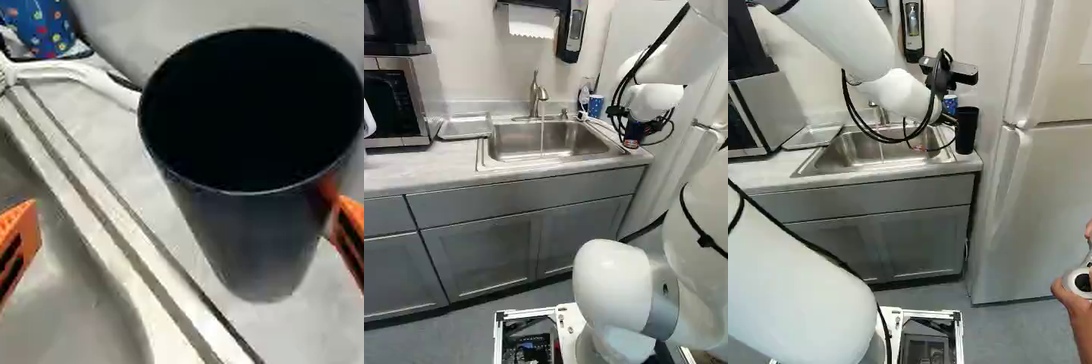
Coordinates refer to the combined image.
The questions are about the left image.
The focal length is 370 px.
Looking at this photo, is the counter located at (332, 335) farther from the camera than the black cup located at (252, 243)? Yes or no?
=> yes
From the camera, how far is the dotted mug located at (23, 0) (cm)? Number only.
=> 38.7
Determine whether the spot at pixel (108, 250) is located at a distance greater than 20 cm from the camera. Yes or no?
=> yes
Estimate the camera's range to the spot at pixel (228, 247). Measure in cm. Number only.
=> 17.9
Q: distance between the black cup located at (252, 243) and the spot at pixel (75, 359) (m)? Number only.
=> 0.399
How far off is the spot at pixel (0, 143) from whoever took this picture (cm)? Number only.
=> 44.9
